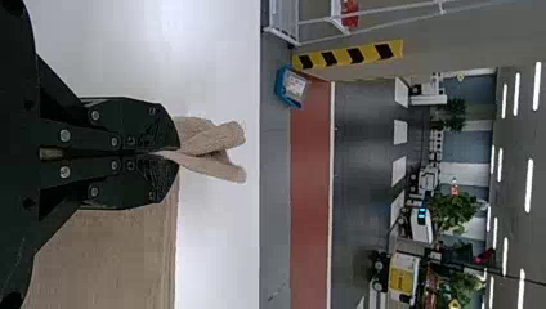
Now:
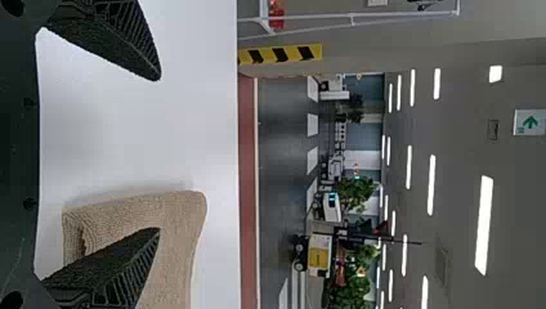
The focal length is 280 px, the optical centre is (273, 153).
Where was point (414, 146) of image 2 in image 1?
[535, 159]
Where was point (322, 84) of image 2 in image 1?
[414, 87]
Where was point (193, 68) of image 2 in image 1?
[189, 55]
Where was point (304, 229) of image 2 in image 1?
[386, 246]
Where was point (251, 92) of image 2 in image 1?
[327, 96]
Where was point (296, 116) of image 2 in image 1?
[380, 122]
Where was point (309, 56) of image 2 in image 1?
[388, 54]
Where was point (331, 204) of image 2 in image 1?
[420, 221]
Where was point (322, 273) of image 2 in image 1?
[405, 299]
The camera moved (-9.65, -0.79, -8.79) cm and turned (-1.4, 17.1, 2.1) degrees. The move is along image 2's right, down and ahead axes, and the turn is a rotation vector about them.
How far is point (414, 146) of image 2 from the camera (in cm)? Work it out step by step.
Match in image 1: (535, 159)
Lens distortion: small
Without the rotation = (535, 159) rotated by (1.4, -17.1, -2.1) degrees = (410, 145)
Shift in x = 410 - 414 = -4 px, too small to triangulate
Depth by eye ≈ 762.1 cm
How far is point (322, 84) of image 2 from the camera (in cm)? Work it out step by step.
Match in image 1: (414, 87)
Lens distortion: small
Without the rotation = (414, 87) rotated by (1.4, -17.1, -2.1) degrees = (319, 83)
Shift in x = 319 - 322 = -3 px, too small to triangulate
Depth by eye ≈ 904.5 cm
